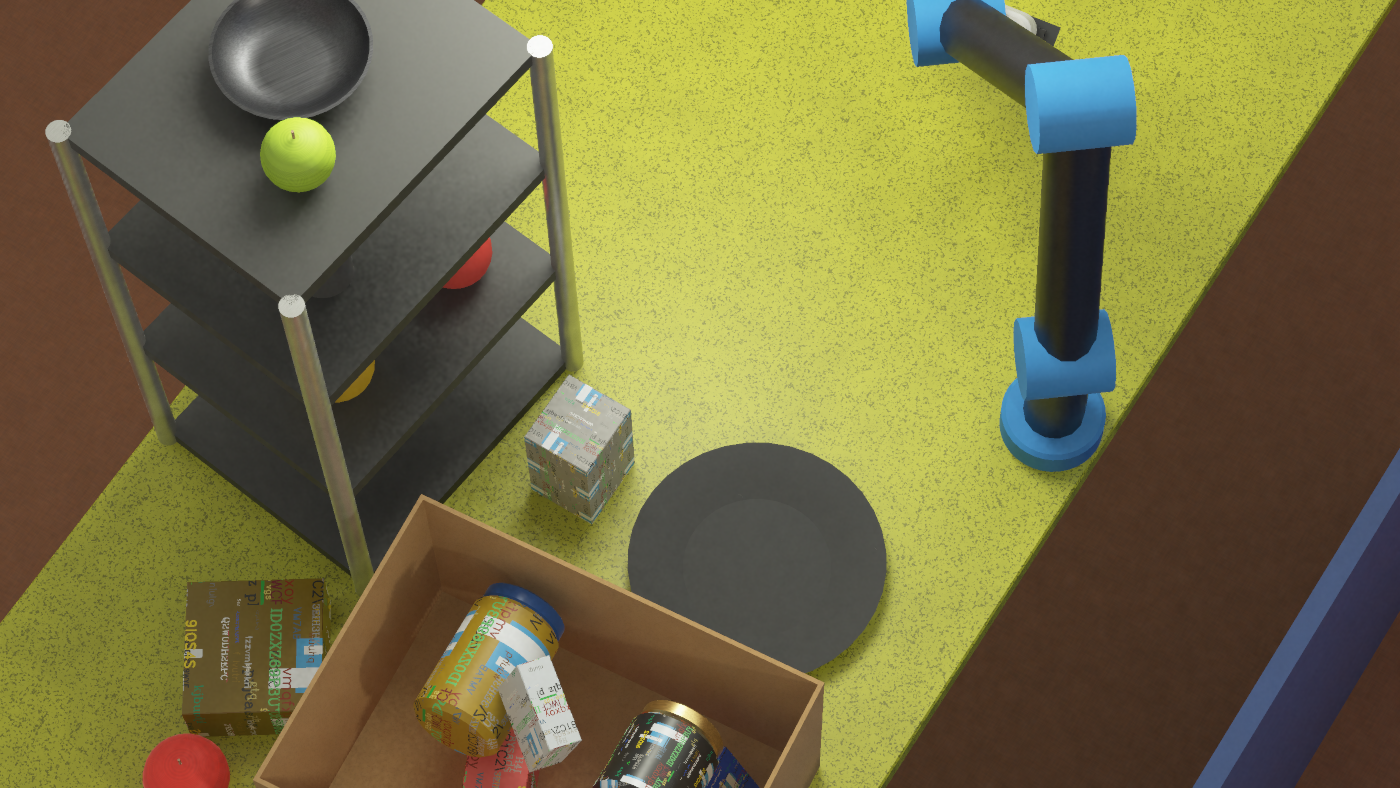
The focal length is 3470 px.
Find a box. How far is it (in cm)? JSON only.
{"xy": [539, 713], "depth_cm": 298.4}
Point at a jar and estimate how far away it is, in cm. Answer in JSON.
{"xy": [664, 750], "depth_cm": 303.3}
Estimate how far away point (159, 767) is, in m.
3.144
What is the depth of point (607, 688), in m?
3.242
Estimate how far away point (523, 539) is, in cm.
331.1
